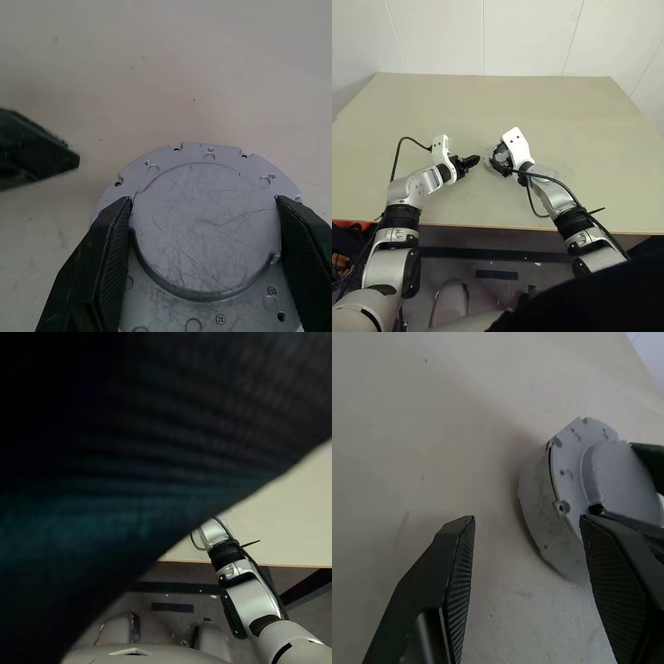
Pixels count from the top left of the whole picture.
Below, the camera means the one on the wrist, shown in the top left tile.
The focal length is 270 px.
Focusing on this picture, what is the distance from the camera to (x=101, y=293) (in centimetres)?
6.5

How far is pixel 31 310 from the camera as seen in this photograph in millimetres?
116

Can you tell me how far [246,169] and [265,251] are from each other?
0.036m

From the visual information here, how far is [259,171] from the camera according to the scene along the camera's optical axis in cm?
11.1

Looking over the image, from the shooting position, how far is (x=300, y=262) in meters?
0.078

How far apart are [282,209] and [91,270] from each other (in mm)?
65

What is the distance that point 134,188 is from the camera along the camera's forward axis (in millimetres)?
109

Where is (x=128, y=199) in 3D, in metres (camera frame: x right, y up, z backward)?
(-0.014, -0.012, -0.103)

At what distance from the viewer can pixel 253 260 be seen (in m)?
0.086

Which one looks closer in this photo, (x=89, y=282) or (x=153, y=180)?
(x=89, y=282)

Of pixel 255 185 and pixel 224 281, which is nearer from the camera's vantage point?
pixel 224 281

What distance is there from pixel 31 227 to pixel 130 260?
0.066m

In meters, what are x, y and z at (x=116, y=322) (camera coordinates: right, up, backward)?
(-0.014, -0.043, -0.075)

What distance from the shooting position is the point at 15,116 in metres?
0.110

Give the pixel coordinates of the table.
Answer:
(266, 69)

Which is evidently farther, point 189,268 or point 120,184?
point 120,184

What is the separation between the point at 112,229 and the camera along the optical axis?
0.081m
